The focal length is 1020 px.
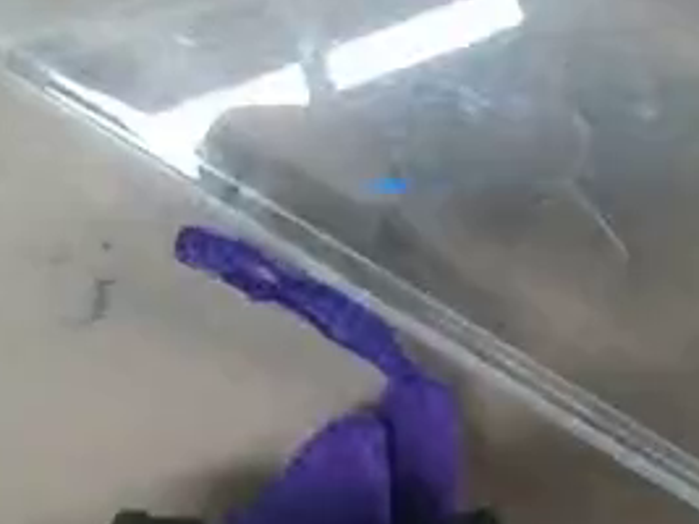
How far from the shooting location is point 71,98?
193mm

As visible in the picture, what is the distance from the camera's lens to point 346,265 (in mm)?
192

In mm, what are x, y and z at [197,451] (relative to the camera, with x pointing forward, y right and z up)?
(199, -30, -37)

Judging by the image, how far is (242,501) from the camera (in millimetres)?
200

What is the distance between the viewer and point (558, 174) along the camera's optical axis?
186 mm

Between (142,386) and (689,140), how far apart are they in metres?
0.11

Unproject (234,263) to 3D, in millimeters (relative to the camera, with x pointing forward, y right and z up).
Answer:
(194, -22, 0)

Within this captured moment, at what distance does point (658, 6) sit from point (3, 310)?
0.14 meters

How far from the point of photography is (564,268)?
189mm

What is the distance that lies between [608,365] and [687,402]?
16 mm

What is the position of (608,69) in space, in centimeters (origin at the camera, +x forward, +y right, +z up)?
(18.3, 4.7, 3.5)

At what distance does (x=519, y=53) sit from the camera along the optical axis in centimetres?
18.4

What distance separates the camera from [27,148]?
19.5 cm

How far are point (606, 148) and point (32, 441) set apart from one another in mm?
125

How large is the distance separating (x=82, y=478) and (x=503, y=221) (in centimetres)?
9.7

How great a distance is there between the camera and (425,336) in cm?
19.3

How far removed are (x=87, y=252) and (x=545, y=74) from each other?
0.305ft

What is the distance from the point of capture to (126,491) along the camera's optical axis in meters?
0.20
